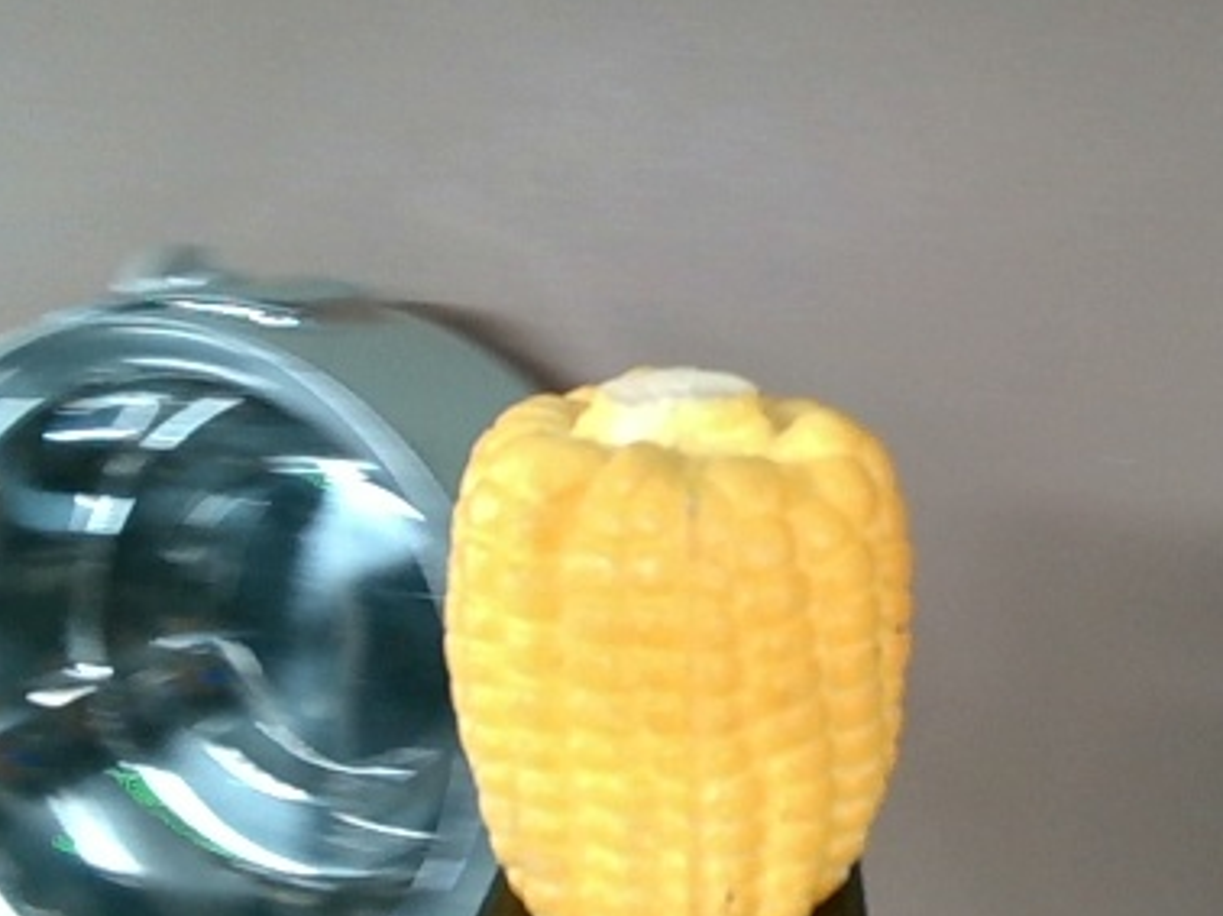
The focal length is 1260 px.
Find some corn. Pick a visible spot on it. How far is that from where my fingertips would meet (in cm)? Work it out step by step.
Where the fingertips would meet: at (692, 898), depth ≈ 16.4 cm
Corn: at (677, 606), depth ≈ 11.2 cm
Ahead = object depth - fingertip depth = 11.2 - 16.4 = -5.2 cm
Right of the fingertips ≈ 0.2 cm
Down from the fingertips ≈ -4.5 cm
Distance = √(ahead² + right² + down²) = √((-5.2)² + 0.2² + (-4.5)²) = 6.9 cm
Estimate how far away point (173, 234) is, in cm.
51.1
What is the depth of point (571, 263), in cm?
47.4
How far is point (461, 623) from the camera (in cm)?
12.0
